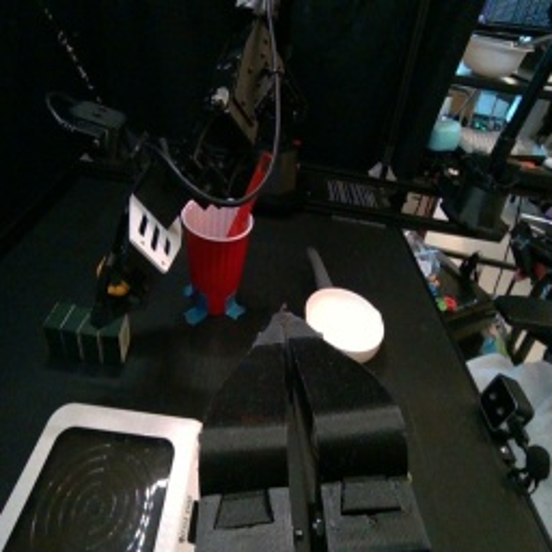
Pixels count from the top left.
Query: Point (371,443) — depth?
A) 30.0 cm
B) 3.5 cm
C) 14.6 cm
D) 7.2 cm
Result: D
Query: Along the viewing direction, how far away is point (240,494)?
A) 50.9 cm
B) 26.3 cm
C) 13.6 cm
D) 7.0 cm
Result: D
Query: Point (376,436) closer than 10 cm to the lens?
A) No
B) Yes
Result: B
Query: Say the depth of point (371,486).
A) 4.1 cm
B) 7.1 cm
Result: B
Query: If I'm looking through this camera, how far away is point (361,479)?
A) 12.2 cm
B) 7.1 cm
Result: B
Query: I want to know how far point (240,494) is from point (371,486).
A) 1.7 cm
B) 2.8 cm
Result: B
